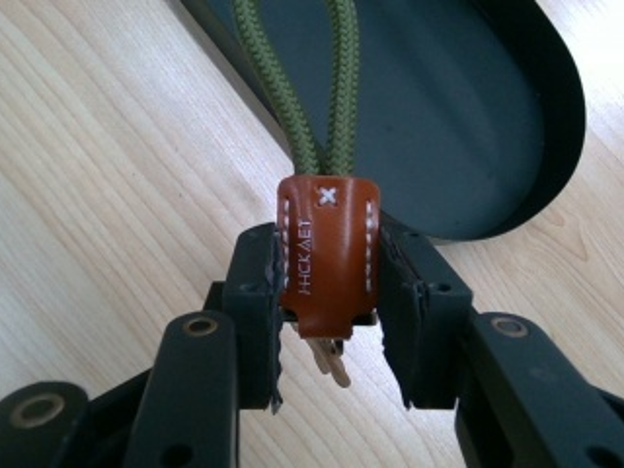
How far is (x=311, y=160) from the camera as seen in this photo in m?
0.096

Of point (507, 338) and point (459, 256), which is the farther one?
point (459, 256)

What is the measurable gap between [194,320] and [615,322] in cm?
27.9

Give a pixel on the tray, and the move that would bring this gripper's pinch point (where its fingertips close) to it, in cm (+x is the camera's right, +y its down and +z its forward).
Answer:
(502, 127), offset (11.1, -7.1, 14.9)

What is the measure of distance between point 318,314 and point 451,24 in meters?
0.241

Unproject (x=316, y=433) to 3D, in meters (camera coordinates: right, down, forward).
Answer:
(0.002, 0.102, 0.217)

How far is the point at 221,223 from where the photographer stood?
221mm

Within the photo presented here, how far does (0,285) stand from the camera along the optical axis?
0.644ft

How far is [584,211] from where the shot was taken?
0.874 ft

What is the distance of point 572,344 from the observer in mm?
253

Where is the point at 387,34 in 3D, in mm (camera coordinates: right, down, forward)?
(45, -120, 255)

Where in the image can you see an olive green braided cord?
[301, 88]

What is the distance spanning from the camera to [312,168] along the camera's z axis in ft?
0.318

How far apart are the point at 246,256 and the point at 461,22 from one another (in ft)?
0.818

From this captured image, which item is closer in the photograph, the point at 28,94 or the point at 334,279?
the point at 334,279

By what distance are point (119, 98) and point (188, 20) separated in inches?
2.34

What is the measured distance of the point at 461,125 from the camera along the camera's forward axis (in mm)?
256

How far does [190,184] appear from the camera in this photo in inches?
8.70

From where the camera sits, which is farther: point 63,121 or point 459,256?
point 459,256
